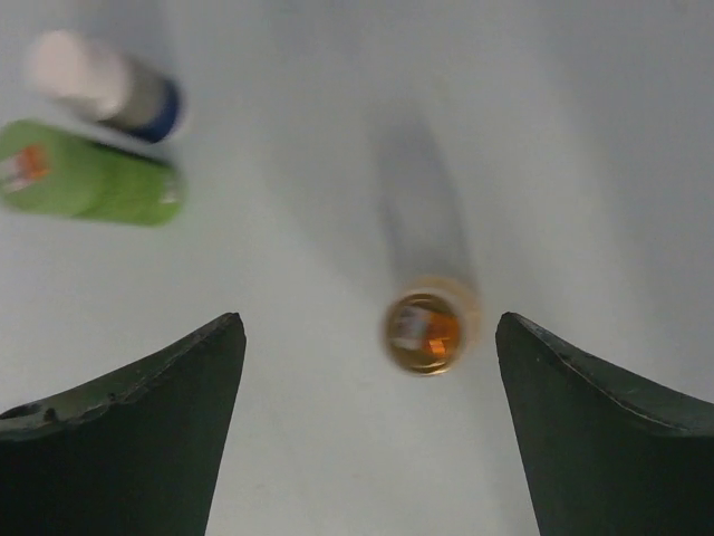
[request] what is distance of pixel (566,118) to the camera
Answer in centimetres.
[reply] Roughly 28.4 centimetres from the viewpoint.
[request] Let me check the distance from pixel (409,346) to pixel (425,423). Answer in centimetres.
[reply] I get 11.7 centimetres.
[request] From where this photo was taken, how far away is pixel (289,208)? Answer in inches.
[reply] Roughly 13.0 inches from the viewpoint.
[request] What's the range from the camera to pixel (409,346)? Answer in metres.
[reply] It's 0.213 metres away.
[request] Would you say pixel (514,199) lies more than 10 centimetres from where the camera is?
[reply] Yep.
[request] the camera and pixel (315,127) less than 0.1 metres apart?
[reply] Nope.
